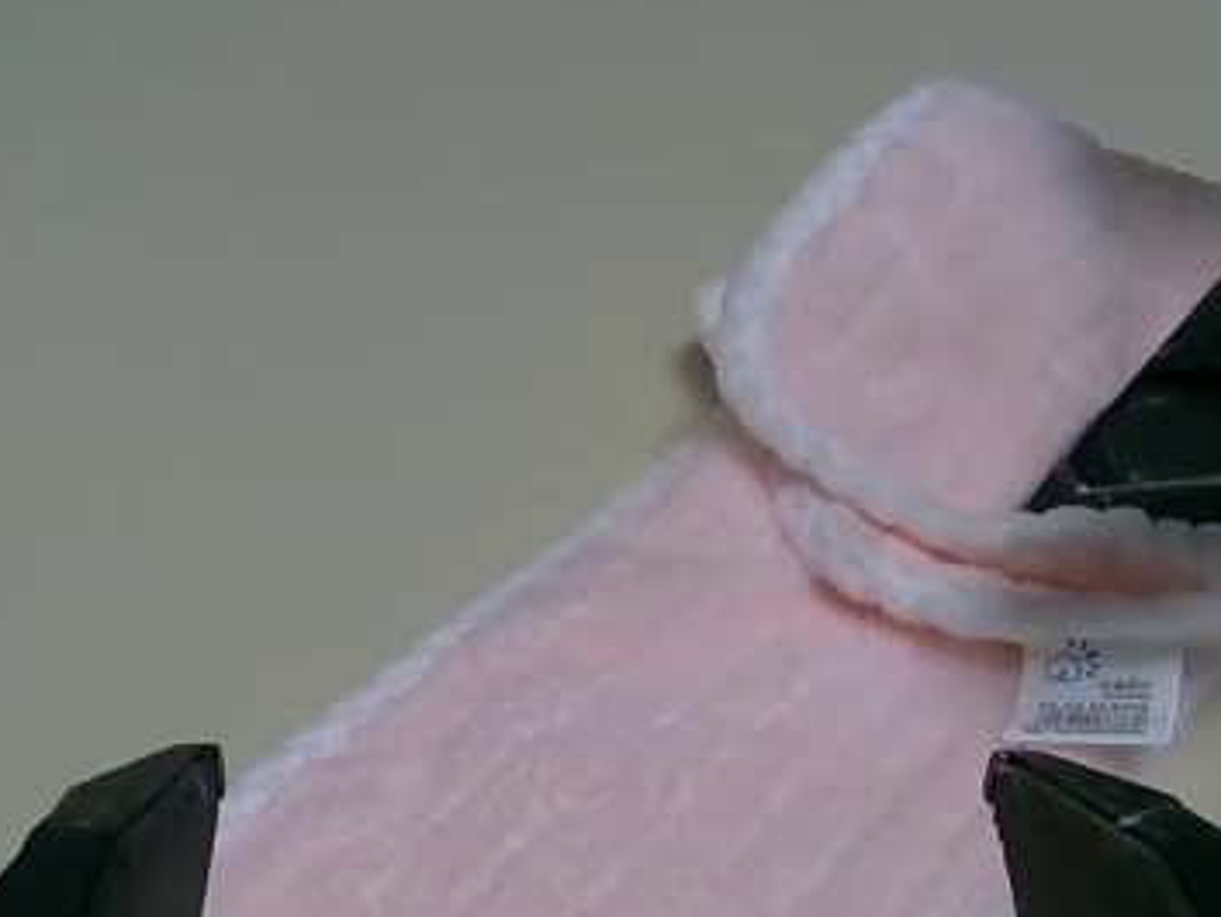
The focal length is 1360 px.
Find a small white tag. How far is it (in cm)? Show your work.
Position in the image: (1112, 693)
Edges: (1018, 693), (1181, 693)
Size in the image = 1181 - 1018 = 163 px
Actual size ≈ 2.7 cm
Distance from the camera = focal length × actual size / size in the image = 1360 × 2.7 / 163 = 22.5 cm
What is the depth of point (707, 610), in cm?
26.8
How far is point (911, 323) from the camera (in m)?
0.282
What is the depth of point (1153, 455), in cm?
18.9
